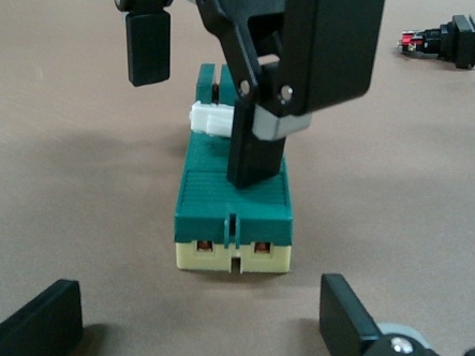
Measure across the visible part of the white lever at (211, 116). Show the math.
Physical span: about 1.3 cm
Opposite edges: (209, 134), (213, 103)
Span in the image = sqrt((213 - 209)^2 + (134 - 103)^2) = 31 px
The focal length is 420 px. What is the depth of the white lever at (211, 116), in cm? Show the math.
Depth = focal length * physical span / span in the image = 420 * 1.3 / 31 = 17.6 cm
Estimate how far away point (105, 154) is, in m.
0.228
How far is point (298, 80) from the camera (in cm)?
12.0
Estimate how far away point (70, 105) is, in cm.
27.7
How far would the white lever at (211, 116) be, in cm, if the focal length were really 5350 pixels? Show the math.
Depth = focal length * physical span / span in the image = 5350 * 1.3 / 31 = 224.4 cm
